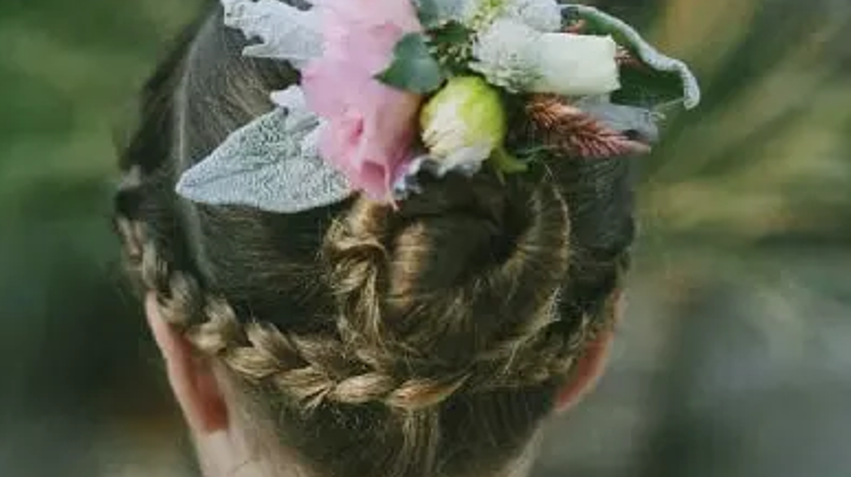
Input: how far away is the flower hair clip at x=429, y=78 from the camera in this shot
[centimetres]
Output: 66.8 centimetres, roughly.
